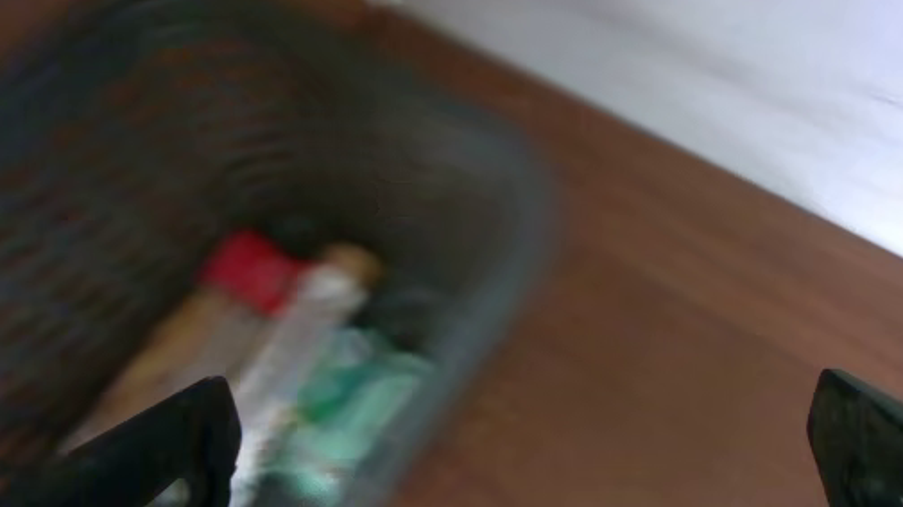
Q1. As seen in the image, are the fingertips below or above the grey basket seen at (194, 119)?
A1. Below

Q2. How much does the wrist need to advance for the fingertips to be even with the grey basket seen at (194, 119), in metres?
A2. About 0.310 m

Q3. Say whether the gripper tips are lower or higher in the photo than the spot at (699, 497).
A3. Higher

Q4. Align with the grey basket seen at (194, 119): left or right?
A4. Left

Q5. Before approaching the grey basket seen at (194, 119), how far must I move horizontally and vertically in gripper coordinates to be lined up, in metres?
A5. Left by 0.230 m, down by 0.053 m

